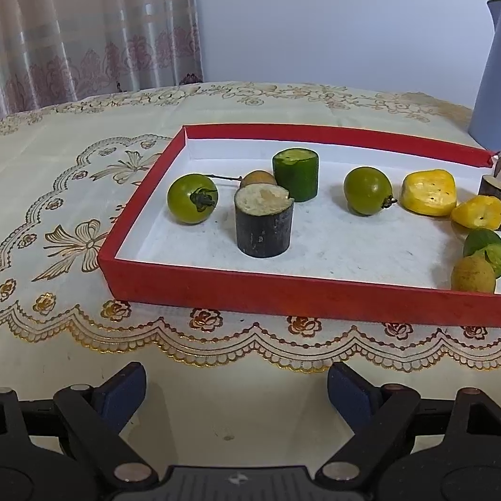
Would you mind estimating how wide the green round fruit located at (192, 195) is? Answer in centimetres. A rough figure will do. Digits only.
3

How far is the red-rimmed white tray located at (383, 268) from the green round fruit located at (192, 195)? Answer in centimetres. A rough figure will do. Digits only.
13

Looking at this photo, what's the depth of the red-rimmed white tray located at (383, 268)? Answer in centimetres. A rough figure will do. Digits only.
21

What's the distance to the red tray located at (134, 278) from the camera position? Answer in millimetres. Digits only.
181

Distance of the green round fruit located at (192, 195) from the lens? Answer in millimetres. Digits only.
222

